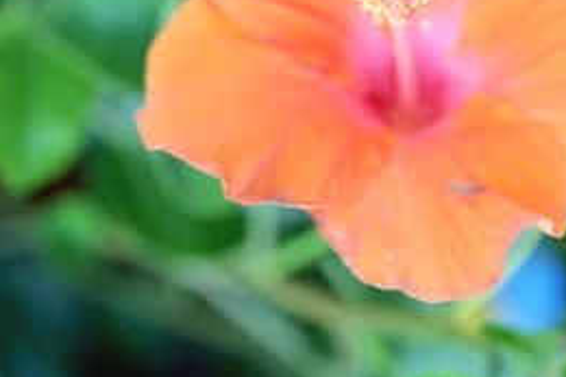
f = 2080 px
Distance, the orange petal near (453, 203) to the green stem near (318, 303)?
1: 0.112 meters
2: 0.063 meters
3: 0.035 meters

1

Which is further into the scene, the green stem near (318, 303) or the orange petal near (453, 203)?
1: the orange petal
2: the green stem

2

